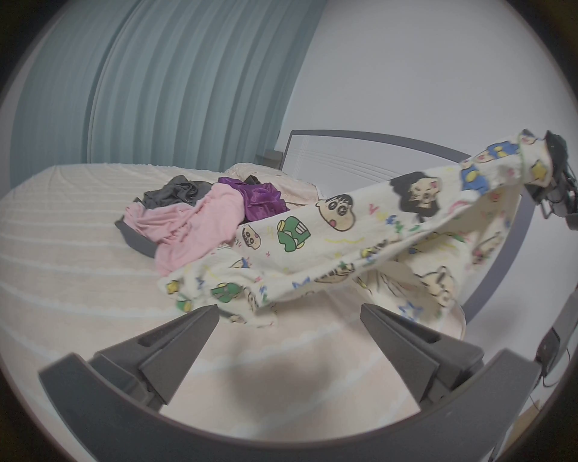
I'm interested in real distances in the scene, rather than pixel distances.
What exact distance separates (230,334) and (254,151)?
1.655 meters

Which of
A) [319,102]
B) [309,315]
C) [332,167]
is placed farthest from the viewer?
[319,102]

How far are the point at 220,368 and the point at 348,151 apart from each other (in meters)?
0.902

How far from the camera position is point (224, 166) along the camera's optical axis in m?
1.385

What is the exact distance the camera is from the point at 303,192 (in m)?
0.806

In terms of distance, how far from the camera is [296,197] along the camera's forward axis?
787 millimetres

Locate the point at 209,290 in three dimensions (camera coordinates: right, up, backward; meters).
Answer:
(-0.111, -0.084, -0.198)

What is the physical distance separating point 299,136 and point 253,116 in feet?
1.894

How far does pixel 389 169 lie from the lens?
545 mm

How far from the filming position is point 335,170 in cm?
79.5

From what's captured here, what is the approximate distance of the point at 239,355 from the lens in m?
0.149

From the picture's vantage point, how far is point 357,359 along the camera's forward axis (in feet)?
0.573

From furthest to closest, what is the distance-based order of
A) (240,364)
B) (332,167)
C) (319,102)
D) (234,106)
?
(234,106), (319,102), (332,167), (240,364)

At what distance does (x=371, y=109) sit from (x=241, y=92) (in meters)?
1.129

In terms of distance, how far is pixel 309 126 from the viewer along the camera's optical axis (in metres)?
1.021

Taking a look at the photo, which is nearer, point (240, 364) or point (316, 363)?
point (240, 364)

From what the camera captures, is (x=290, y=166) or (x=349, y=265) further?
(x=290, y=166)

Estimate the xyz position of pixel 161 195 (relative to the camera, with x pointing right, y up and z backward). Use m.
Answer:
(-0.307, 0.085, -0.310)

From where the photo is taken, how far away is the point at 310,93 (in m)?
1.014

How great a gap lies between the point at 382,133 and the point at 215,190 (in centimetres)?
72.9

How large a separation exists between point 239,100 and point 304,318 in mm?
1633

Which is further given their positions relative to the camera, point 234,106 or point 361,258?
point 234,106

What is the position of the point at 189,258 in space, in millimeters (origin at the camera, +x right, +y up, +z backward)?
(-161, -45, -226)
